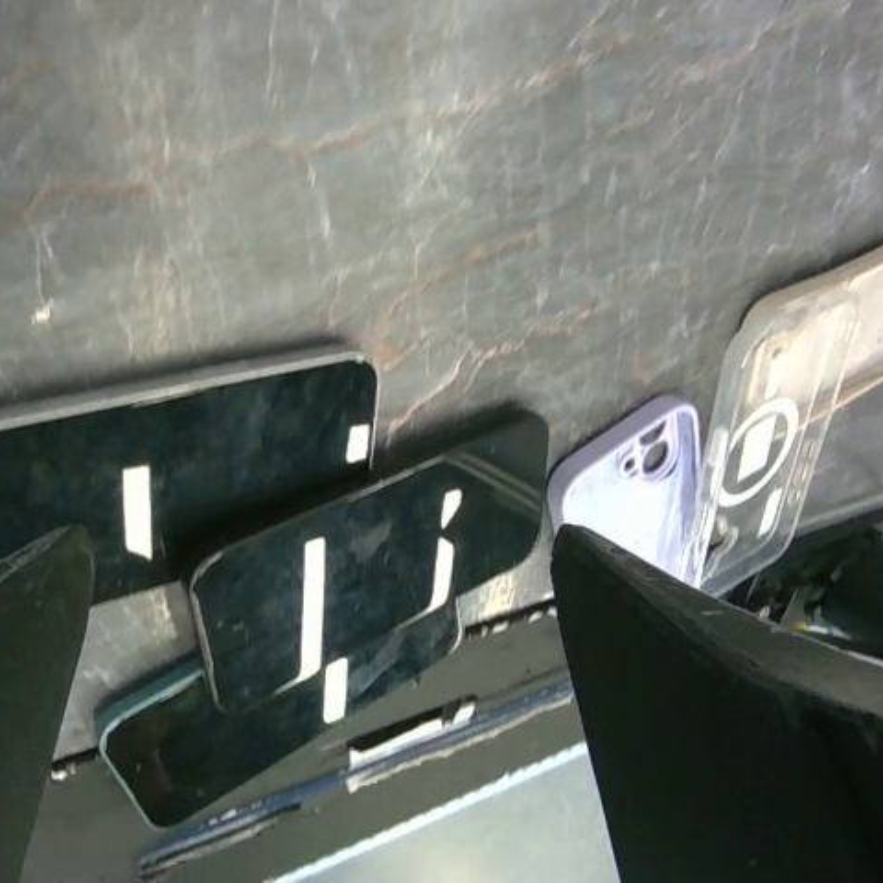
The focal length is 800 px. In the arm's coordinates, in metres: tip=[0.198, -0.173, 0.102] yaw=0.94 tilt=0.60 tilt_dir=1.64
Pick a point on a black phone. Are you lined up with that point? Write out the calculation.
Black phone: at (184, 749)
Going straight down, the gripper lands at: (168, 370)
Offset right in the picture: about -0.010 m, after correcting for the viewing angle (in raw pixels, the point is right of the landing spot)
Offset up in the picture: about -0.147 m
Picture right, in the arm's axes = (cos(yaw), sin(yaw)) = (cos(0.94), sin(0.94)) = (0.590, 0.808)
Picture up, in the arm's axes = (-sin(yaw), cos(yaw)) = (-0.808, 0.590)
Move = offset right * picture right + offset up * picture up = -0.010 * (0.590, 0.808) + (-0.147) * (-0.808, 0.590) = (0.113, -0.095) m
Target = tip + move = (0.198, -0.173) + (0.113, -0.095) = (0.311, -0.268) m
Length of the move = sqrt(0.113^2 + (-0.095)^2) = 0.148 m
Lined up (within 0.02 m)? 0.148 >= 0.02, so no
